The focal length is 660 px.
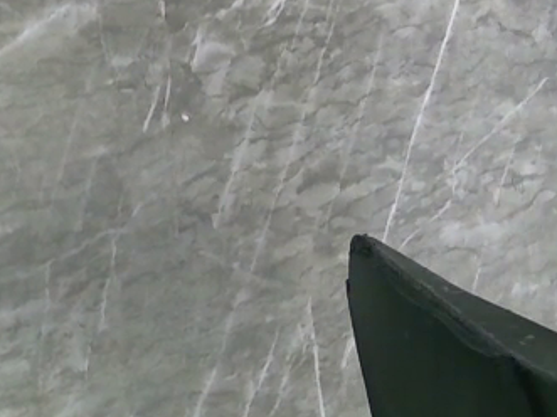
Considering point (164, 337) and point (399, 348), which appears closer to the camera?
point (399, 348)

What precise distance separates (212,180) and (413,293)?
238 mm

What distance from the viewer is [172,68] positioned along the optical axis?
32.5 cm

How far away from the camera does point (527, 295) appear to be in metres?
0.458

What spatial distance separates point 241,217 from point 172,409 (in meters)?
0.108

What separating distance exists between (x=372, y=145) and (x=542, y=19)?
0.148 meters

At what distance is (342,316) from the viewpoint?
1.289ft

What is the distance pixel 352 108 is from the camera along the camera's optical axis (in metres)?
0.378

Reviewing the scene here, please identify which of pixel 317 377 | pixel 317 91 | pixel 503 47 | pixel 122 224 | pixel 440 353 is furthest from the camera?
pixel 503 47

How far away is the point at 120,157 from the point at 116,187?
1.5 centimetres

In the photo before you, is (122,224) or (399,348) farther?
(122,224)

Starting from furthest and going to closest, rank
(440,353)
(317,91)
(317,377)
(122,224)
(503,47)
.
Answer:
1. (503,47)
2. (317,377)
3. (317,91)
4. (122,224)
5. (440,353)

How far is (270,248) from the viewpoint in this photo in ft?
1.197

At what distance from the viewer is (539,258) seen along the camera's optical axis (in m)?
0.460

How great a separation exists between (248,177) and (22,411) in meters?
0.164

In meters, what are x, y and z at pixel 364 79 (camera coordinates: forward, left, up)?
(0.379, -0.047, 0.073)

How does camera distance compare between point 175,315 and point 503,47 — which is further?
point 503,47

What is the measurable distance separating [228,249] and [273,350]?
65 millimetres

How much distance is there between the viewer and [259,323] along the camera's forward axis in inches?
14.50

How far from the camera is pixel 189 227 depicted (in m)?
0.341

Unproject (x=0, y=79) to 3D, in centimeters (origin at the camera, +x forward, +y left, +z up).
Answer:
(28.7, 12.8, 5.9)

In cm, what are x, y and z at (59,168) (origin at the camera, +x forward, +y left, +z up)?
(30.6, 10.5, 1.9)

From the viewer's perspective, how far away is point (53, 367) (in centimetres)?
31.7
